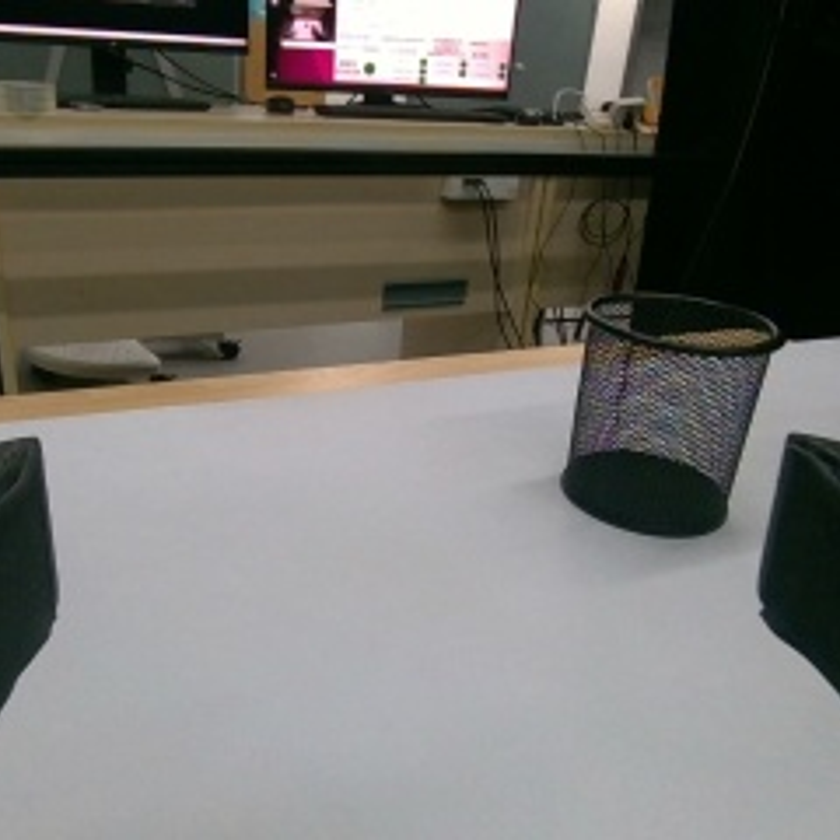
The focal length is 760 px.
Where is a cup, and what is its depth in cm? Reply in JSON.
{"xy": [670, 414], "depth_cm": 34.4}
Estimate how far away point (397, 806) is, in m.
0.222
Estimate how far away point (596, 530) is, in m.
0.371
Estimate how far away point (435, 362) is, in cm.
63.6
